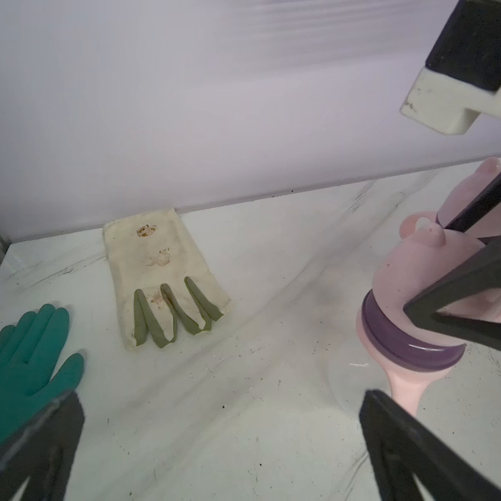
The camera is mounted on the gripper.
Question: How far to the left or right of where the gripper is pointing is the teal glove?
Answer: Left 23.8 cm.

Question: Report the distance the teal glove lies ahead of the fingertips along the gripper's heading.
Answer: 16.5 cm.

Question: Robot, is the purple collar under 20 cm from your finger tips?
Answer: Yes.

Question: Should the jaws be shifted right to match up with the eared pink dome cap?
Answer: Yes.

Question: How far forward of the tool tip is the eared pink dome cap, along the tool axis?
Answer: 9.5 cm.

